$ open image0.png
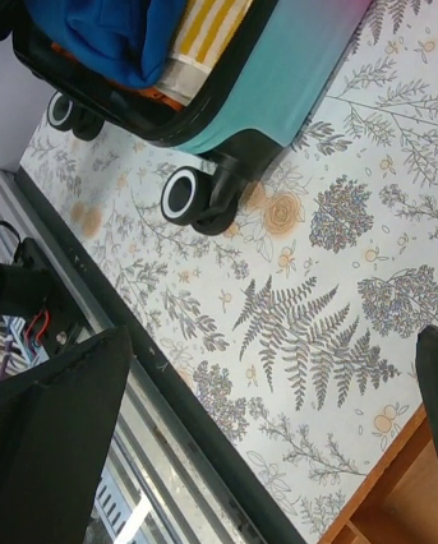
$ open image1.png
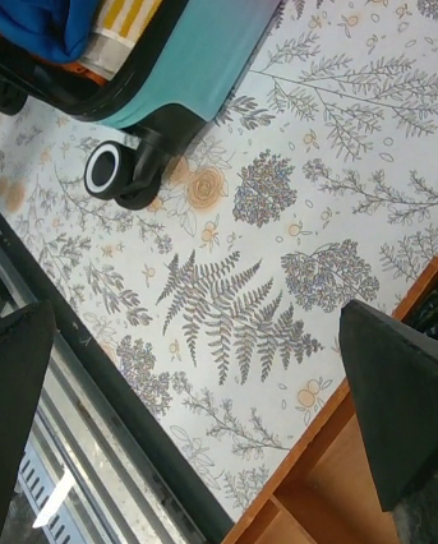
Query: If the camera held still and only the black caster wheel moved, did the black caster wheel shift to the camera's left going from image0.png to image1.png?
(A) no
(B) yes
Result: (B)
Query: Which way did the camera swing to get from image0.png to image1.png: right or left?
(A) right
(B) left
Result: (A)
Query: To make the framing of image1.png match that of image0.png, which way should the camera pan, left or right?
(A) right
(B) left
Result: (B)
